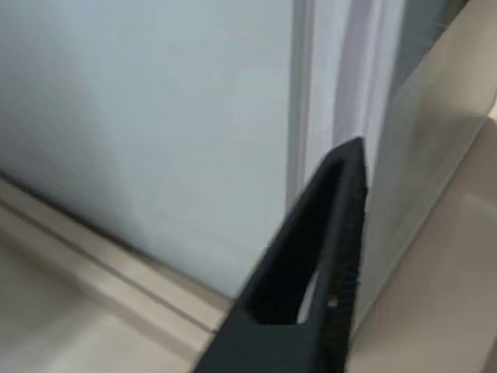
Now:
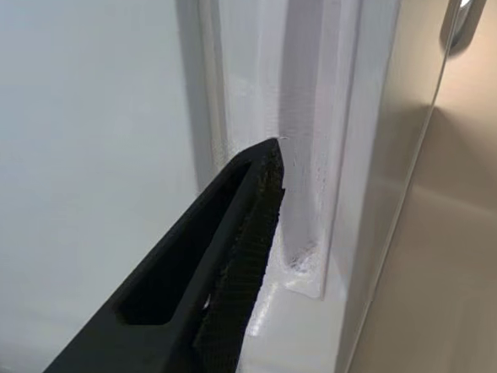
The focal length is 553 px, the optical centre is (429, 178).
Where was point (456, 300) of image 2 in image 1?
[471, 270]
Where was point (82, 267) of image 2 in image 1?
[211, 175]
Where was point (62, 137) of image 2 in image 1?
[217, 90]
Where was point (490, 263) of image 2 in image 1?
out of view
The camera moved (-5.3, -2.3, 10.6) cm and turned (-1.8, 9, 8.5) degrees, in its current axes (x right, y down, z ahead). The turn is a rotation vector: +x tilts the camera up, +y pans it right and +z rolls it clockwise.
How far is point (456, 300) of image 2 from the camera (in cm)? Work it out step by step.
Match in image 1: (471, 270)
Lens distortion: small
Without the rotation = (471, 270) rotated by (1.8, -9, -8.5) degrees = (396, 251)
Parallax in x = 396 - 456 = -60 px
Pixels from centre = 396 - 429 = -33 px
Depth = (focal length · move right - pixels from centre · move ahead) / parallax = (553 · (-5.3) - (-33) · 10.6) / (-60) = (-2930.9 - (-349.8)) / (-60) = -2581.1 / (-60) = 43.0 cm
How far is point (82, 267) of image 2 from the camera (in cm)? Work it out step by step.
Match in image 1: (211, 175)
Lens distortion: small
Without the rotation = (211, 175) rotated by (1.8, -9, -8.5) degrees = (104, 198)
Parallax in y = 198 - 267 = -69 px
Pixels from centre = 198 - 178 = 20 px
Depth = (focal length · move down - pixels from centre · move ahead) / parallax = (553 · (-2.3) - 20 · 10.6) / (-69) = (-1271.9 - 212) / (-69) = -1483.9 / (-69) = 21.5 cm
